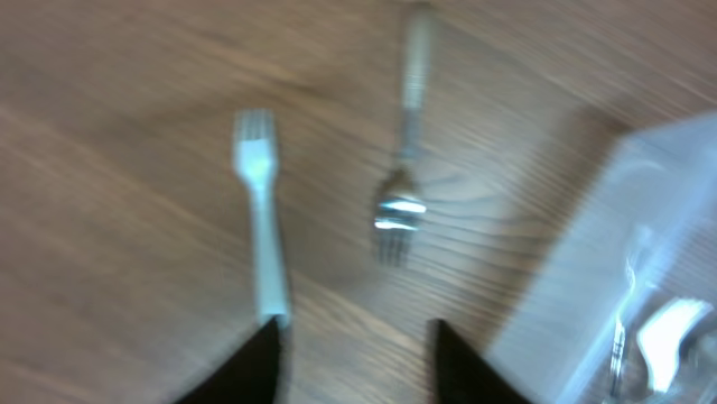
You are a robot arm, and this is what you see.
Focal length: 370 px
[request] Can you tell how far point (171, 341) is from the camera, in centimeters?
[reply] approximately 27.0 cm
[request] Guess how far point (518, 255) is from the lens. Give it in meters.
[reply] approximately 0.267 m
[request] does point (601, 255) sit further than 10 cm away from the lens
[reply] yes
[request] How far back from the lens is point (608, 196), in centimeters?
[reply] approximately 26.5 cm
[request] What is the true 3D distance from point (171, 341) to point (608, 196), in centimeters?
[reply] approximately 34.1 cm
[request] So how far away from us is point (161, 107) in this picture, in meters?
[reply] approximately 0.260 m
